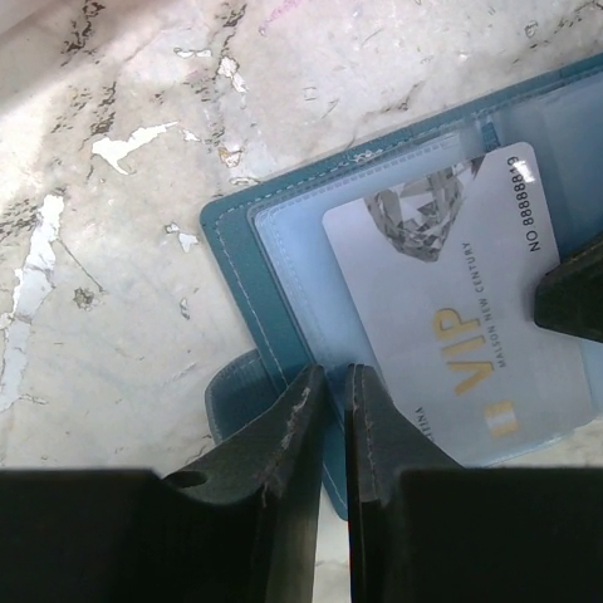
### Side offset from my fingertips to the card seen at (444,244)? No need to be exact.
Approximately 3 cm to the right.

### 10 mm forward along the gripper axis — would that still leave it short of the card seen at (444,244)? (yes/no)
Yes

